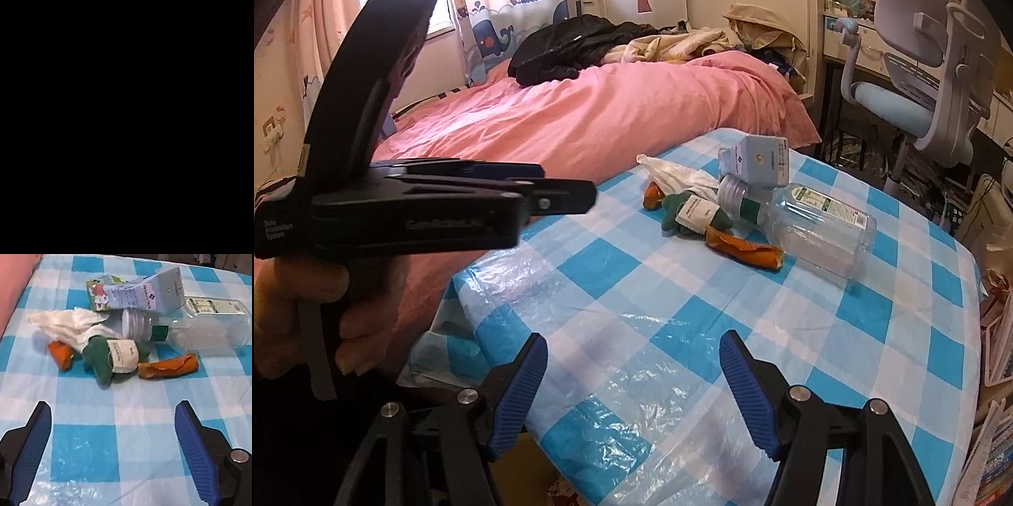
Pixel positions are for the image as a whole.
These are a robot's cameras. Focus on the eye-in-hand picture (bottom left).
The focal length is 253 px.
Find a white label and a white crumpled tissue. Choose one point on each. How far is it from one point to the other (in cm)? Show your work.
White label: at (113, 357), depth ≈ 25.1 cm
White crumpled tissue: at (64, 321), depth ≈ 29.0 cm
Gap in the image plane ≈ 6.9 cm
Depth gap = 29.0 − 25.1 = 3.9 cm
Straight-line distance = √(gap in the image plane² + depth gap²) = √(6.9² + 3.9²) = 7.9 cm
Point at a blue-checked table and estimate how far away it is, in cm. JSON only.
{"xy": [113, 444], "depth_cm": 20.8}
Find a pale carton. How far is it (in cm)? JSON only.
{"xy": [154, 291], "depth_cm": 24.3}
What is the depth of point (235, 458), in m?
0.07
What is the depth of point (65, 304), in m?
0.34
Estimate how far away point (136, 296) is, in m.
0.26
